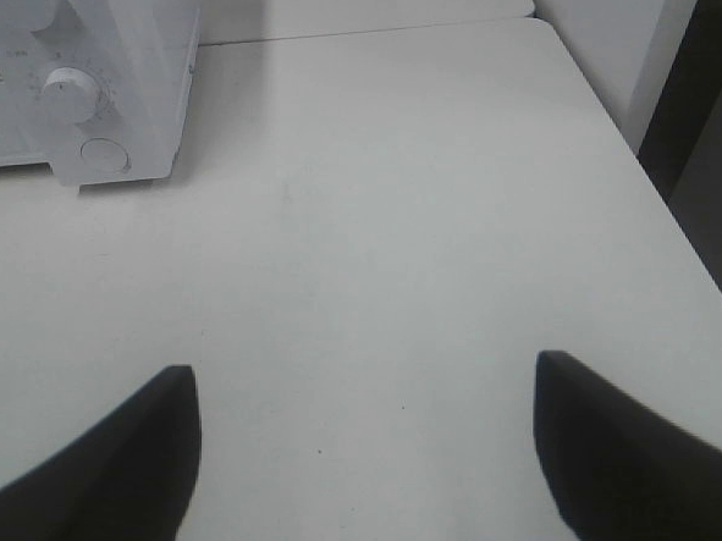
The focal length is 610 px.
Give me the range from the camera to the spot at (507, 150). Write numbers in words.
five hundred sixty millimetres
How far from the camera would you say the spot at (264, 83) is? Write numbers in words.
six hundred forty-four millimetres
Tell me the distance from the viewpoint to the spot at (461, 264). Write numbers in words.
four hundred seventy-four millimetres
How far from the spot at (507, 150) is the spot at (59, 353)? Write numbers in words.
four hundred five millimetres
